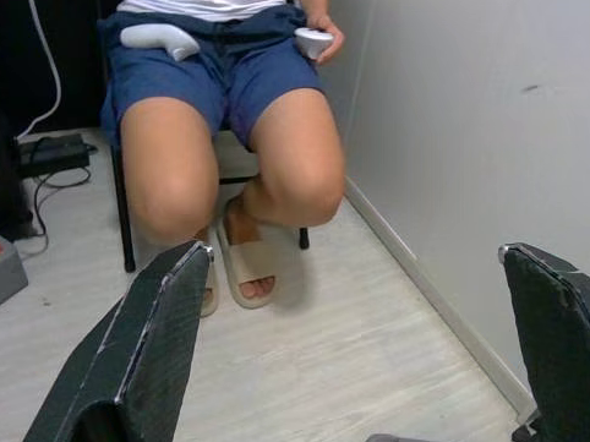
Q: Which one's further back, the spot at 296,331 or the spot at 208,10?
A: The spot at 296,331
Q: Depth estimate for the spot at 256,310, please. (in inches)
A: 43.3 in
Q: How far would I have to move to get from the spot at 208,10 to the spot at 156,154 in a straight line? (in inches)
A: 11.6 in
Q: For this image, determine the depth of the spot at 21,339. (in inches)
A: 39.1 in
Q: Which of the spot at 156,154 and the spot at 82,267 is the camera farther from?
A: The spot at 82,267
